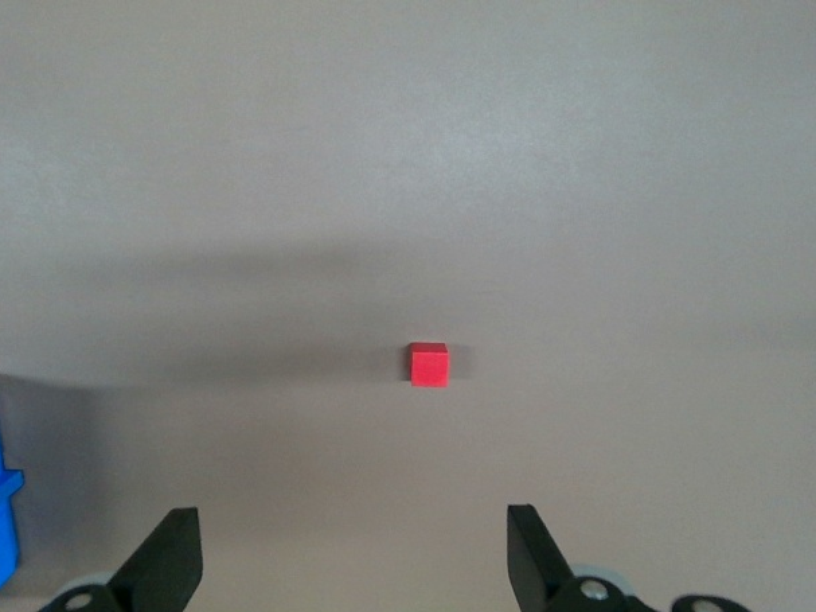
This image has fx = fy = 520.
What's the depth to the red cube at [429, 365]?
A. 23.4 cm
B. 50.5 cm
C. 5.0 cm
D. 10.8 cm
B
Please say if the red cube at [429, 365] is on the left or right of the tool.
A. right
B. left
A
